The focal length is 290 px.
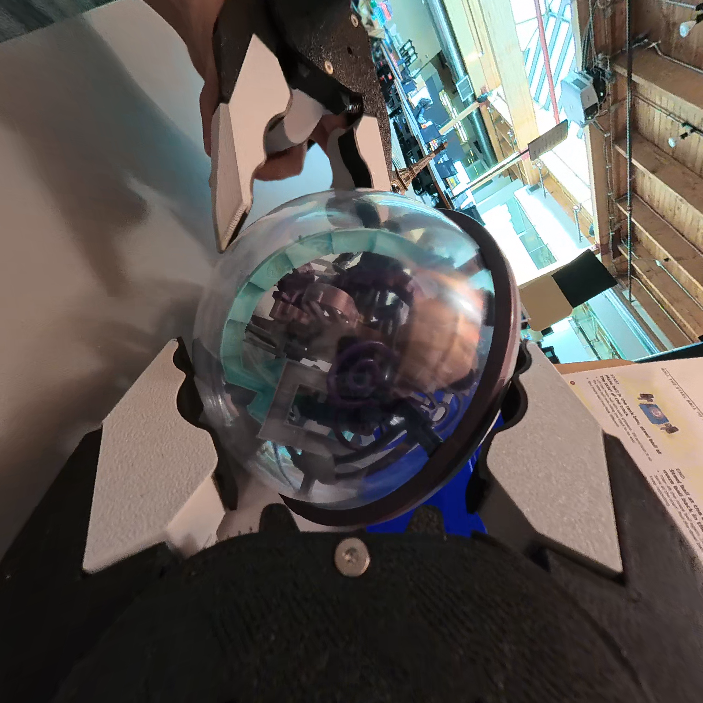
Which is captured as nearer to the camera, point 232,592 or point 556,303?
point 232,592

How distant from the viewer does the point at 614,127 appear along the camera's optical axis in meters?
4.72

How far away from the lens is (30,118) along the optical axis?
157 mm

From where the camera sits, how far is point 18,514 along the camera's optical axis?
0.344 ft

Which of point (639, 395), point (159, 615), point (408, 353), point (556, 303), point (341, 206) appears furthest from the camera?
point (556, 303)

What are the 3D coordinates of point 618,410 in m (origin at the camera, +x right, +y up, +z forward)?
(0.360, -0.080, 0.398)

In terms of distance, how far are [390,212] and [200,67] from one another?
18.6 cm

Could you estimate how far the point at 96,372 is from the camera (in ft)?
0.45

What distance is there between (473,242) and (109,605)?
0.462ft

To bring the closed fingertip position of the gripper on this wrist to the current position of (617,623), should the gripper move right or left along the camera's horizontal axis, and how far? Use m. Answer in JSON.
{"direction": "right", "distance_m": 0.041}

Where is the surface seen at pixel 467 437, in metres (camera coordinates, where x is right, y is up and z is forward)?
(0.038, -0.028, 0.096)

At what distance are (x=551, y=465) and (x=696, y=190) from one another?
20.611 feet

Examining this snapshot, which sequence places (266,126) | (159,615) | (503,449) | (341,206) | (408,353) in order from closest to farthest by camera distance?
(159,615)
(503,449)
(408,353)
(341,206)
(266,126)

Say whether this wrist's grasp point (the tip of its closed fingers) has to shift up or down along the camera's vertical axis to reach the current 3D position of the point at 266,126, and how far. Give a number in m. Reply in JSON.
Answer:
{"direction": "up", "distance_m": 0.098}

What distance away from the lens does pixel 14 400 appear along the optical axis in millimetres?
114

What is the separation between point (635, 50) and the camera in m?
3.89

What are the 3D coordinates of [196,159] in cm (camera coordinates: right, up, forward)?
(-13.2, 16.4, 25.1)

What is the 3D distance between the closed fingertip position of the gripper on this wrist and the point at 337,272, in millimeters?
43

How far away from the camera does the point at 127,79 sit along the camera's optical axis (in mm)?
222

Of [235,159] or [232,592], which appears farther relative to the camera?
[235,159]

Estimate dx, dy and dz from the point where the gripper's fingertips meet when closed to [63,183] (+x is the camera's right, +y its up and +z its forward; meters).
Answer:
(-0.155, 0.075, 0.006)

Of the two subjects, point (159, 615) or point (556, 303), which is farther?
point (556, 303)

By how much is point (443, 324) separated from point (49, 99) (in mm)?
255

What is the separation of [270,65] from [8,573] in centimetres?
20.5

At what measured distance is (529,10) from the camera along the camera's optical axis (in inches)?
182.74

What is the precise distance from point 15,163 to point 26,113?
0.04 m

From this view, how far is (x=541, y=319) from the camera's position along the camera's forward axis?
1816 millimetres
